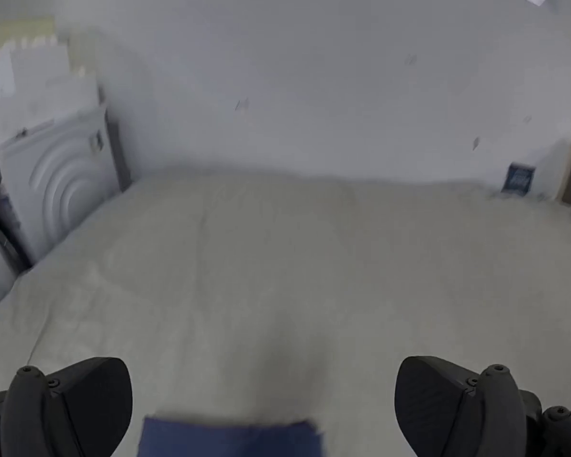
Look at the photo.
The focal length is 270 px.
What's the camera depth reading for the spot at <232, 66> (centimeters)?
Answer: 90.9 centimeters
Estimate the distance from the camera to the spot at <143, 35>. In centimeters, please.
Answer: 84.0 centimeters
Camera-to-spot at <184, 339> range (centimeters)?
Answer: 42.1 centimeters
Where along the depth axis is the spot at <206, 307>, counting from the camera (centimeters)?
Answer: 48.4 centimeters
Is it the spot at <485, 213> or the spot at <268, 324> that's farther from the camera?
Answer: the spot at <485, 213>
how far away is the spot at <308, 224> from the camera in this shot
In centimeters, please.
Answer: 73.4 centimeters
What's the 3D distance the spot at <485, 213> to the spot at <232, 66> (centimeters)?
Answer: 107.3 centimeters
